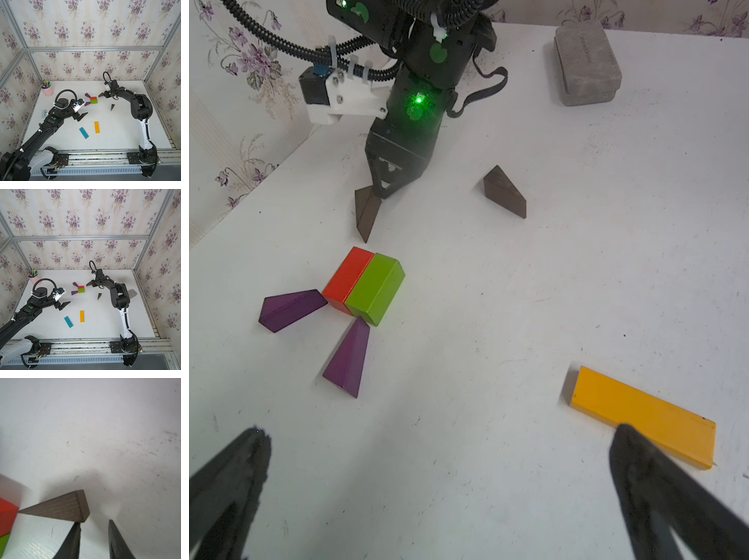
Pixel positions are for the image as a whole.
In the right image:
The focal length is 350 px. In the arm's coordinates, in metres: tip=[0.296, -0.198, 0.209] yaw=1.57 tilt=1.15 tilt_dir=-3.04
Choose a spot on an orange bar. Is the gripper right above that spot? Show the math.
Orange bar: at (640, 413)
Where the gripper would land: (502, 501)
Error right in the image ≈ 0.106 m
Error up in the image ≈ 0.047 m
Image right, in the arm's axes = (cos(yaw), sin(yaw)) = (cos(1.57), sin(1.57)) = (0.001, 1.000)
Image up, in the arm's axes = (-sin(yaw), cos(yaw)) = (-1.000, 0.001)
Move = error right × image right + error up × image up = 0.106 × (0.001, 1.000) + 0.047 × (-1.000, 0.001) = (-0.047, 0.106) m
Goal = tip + move = (0.296, -0.198) + (-0.047, 0.106) = (0.249, -0.092) m
Length of the move = √((-0.047)² + 0.106²) = 0.116 m
Lined up (within 0.02 m)? 0.116 ≥ 0.02, so no
